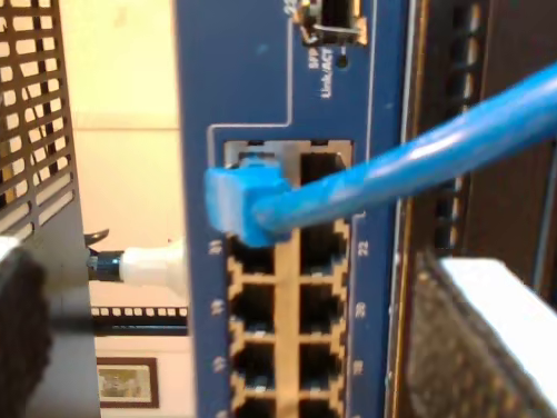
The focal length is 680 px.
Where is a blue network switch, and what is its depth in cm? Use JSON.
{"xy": [291, 317], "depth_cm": 14.9}
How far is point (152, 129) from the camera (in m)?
2.089
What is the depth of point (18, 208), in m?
0.428
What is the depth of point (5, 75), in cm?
40.4
